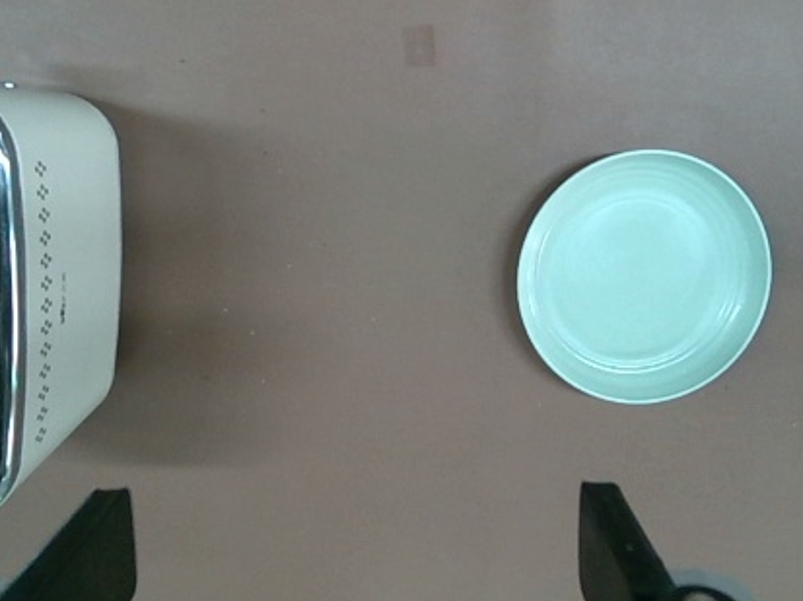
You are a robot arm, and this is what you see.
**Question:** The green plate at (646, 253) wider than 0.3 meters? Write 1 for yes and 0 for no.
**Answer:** 0

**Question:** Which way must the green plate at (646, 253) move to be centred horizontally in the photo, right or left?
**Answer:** left

